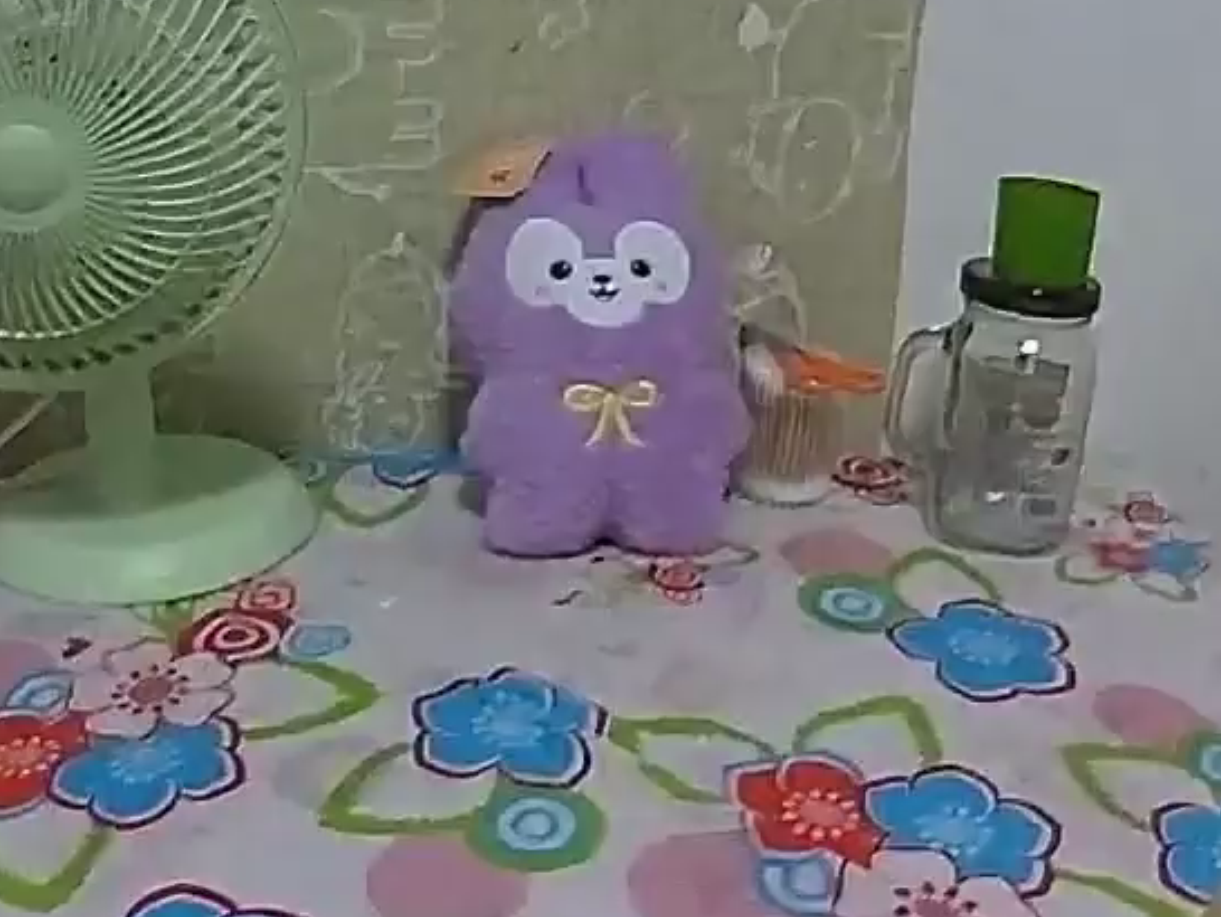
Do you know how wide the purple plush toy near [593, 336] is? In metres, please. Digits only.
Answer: 0.137
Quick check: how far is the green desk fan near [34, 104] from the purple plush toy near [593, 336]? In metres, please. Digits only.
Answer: 0.292
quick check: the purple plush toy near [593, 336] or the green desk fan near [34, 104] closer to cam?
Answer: green desk fan
